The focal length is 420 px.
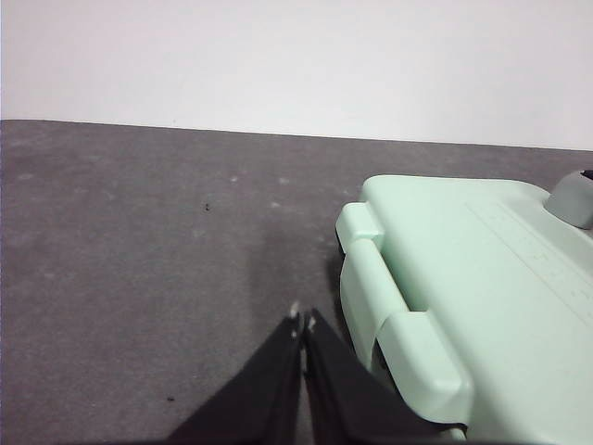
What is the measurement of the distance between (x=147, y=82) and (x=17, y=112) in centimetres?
20.4

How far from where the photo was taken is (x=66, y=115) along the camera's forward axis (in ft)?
2.165

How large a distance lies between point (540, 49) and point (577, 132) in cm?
19.0

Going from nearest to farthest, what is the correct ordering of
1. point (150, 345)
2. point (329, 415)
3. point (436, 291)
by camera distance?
point (329, 415), point (436, 291), point (150, 345)

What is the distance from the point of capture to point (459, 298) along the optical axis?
0.215m

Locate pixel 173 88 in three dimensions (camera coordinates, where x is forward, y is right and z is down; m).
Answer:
(0.663, -0.204, -0.211)

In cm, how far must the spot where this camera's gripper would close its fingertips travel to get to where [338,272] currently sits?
25.9

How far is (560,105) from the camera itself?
2.512 ft

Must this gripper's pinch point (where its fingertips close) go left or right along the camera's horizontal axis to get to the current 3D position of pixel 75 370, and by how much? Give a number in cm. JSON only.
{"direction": "left", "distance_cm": 14.2}

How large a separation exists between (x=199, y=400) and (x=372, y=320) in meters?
0.114

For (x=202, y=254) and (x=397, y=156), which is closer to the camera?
(x=202, y=254)

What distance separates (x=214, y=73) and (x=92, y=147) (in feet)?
0.703

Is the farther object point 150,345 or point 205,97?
point 205,97

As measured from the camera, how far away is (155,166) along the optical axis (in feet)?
1.796

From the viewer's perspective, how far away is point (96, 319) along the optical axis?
301 mm

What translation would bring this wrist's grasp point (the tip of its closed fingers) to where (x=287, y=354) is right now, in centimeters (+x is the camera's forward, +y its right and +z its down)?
(-3.2, -0.4, -0.1)

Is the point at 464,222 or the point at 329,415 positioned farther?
the point at 464,222

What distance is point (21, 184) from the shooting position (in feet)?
1.531

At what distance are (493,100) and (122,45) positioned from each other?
61.4cm

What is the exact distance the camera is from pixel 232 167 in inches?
22.45

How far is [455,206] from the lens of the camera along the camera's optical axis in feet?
1.029

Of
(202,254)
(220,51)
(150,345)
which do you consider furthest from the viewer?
(220,51)

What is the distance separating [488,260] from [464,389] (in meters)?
0.097

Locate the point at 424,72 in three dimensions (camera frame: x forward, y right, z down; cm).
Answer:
(70.5, 20.2, -25.1)

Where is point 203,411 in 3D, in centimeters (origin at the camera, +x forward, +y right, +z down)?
(7.3, -1.7, 3.3)

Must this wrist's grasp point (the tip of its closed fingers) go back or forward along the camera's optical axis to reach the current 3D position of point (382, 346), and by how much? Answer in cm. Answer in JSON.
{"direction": "forward", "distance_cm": 9.3}

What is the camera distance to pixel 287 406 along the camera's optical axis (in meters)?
0.089
